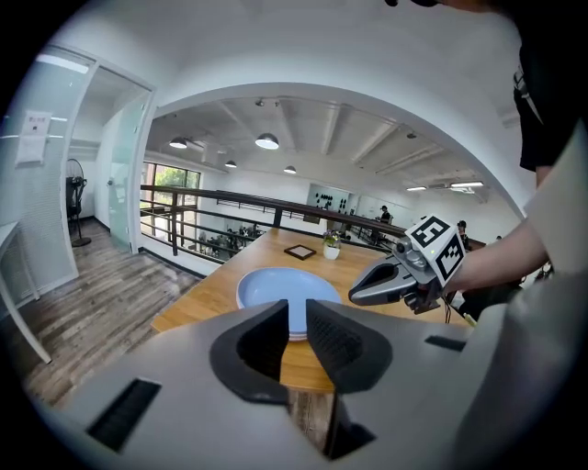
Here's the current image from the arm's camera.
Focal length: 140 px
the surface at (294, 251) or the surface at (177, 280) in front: the surface at (294, 251)
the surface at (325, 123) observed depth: 12 ft
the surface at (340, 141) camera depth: 14 ft
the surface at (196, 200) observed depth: 18 ft
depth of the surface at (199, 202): 19 ft
